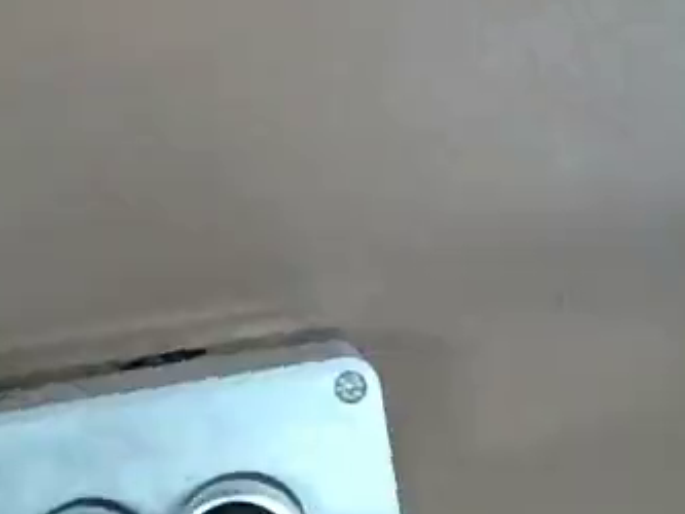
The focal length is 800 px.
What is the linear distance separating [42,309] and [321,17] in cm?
11.8

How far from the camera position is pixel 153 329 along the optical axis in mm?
231

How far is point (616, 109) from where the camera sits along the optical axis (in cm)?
24.4

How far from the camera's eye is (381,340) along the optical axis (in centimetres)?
23.9

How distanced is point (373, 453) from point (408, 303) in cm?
7.5

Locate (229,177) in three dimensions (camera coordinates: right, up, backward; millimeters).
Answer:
(-33, 23, -232)

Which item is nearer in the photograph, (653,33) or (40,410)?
(40,410)

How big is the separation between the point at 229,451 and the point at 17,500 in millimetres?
46

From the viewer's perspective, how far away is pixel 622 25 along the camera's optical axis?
24.3 cm

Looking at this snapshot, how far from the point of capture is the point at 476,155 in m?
0.240

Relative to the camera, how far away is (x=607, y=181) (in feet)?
0.801

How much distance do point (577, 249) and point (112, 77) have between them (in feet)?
0.479

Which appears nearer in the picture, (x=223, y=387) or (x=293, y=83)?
(x=223, y=387)

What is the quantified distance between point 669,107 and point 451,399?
0.356 feet

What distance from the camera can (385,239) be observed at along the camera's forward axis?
0.780ft

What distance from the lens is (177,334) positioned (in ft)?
0.762

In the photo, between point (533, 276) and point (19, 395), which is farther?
point (533, 276)

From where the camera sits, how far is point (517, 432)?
0.801 feet

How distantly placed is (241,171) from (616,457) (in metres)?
0.143

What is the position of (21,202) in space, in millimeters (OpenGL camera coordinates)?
(-93, 16, -226)

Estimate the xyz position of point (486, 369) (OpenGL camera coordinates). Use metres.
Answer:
(0.043, -0.034, -0.242)
